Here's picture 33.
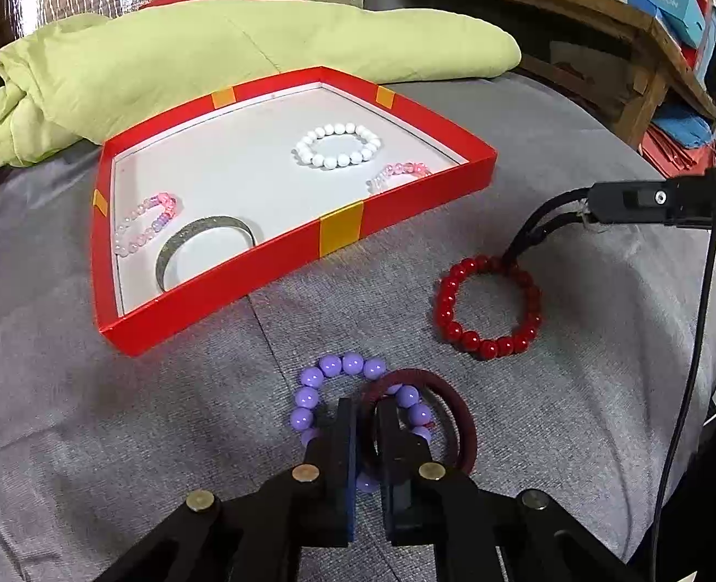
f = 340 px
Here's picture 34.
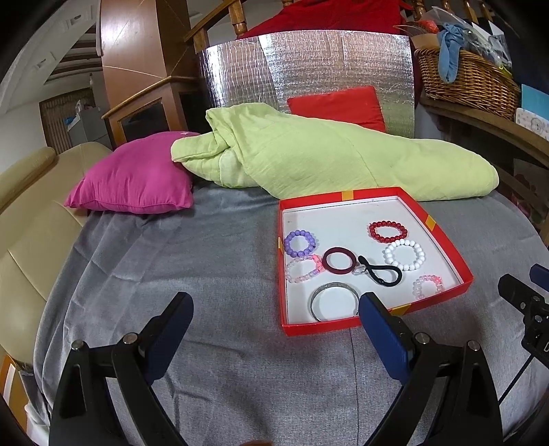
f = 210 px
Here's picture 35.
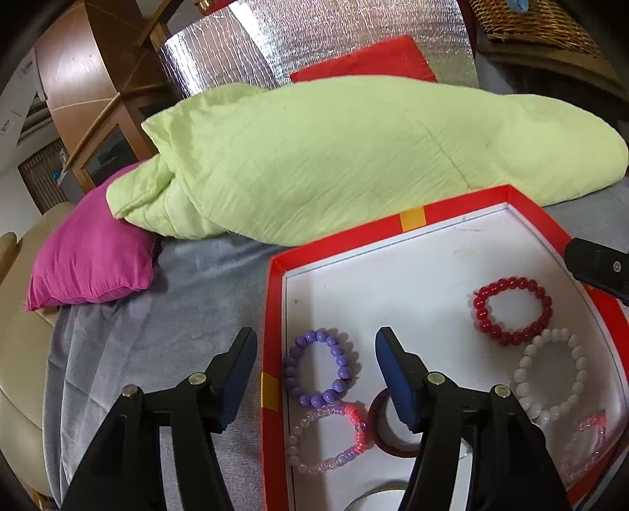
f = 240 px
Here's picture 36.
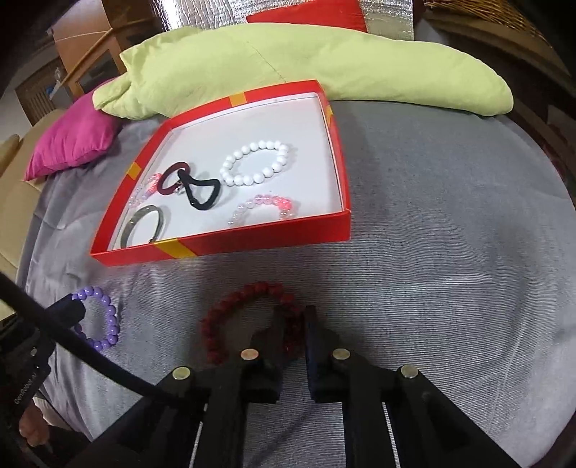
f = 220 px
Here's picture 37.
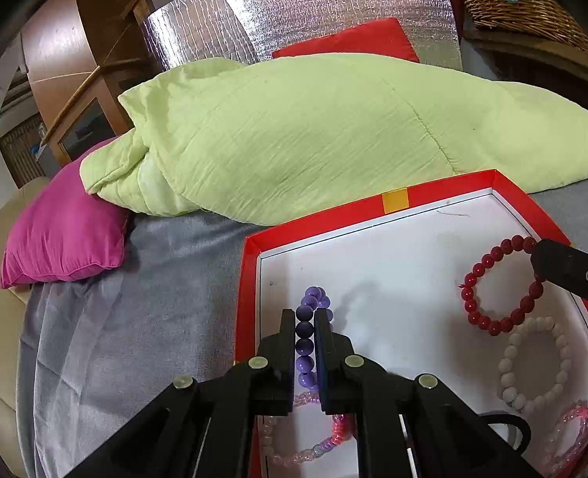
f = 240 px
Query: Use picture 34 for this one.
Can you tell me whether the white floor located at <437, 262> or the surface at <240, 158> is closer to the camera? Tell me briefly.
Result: The white floor located at <437, 262> is nearer.
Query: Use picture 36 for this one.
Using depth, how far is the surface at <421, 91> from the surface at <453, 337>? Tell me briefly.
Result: Best guess: 0.326 m.
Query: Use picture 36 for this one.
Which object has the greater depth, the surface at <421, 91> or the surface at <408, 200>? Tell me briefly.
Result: The surface at <421, 91> is further.
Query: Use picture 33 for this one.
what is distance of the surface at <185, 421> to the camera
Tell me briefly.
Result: 0.124 m from the camera.
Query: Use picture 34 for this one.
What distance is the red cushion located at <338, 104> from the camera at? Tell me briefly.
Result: Maybe 0.751 m.
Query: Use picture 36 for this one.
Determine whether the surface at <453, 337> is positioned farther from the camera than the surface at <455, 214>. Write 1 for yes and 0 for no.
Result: 0
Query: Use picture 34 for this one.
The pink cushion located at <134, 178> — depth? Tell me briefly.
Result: Maybe 0.435 m.
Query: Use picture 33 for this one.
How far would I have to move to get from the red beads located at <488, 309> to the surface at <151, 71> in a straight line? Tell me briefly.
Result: Looks like 0.398 m.
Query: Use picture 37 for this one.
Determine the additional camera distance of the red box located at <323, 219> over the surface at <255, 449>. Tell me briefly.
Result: Just about 0.105 m.
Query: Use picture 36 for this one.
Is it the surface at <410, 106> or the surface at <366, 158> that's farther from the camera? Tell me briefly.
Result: The surface at <410, 106> is farther.
